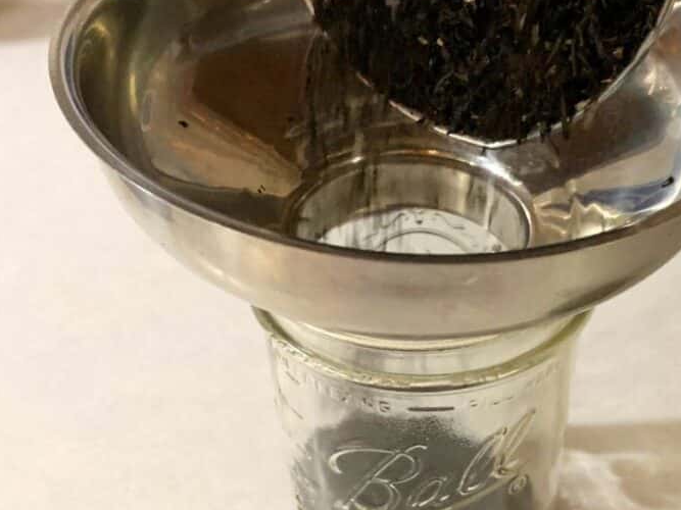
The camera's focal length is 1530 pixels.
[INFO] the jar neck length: 79 millimetres
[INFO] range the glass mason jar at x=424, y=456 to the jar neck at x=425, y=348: 56 millimetres
